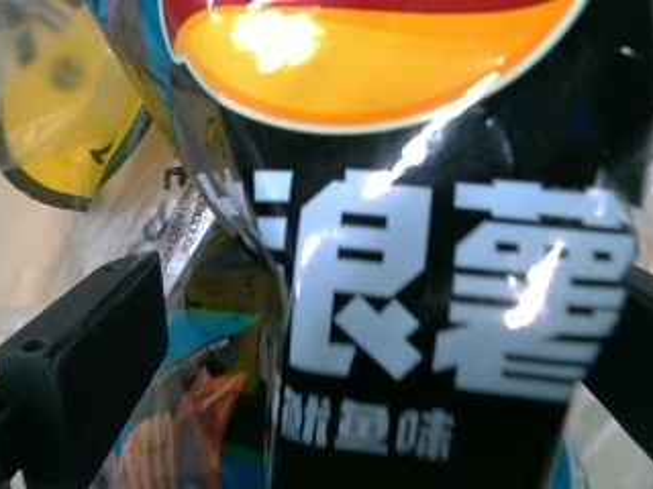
(1) What's the z-distance of the point at (x=586, y=428) from the camera?
Solution: Approximately 14.2 cm.
(2) Okay, the point at (x=211, y=74) versus the point at (x=254, y=430): which one's closer to the camera?
Solution: The point at (x=211, y=74).
(3) Estimate the camera's range to the black snack packet near (x=451, y=306).
Solution: Approximately 4.7 cm.
(4) Which one is deeper in the image, the point at (x=82, y=243) or the point at (x=247, y=339)?
Solution: The point at (x=82, y=243).
(5) Camera distance of the point at (x=62, y=78)?
Solution: Approximately 14.8 cm.
(6) Depth reading at the point at (x=343, y=259)?
Solution: Approximately 4.8 cm.
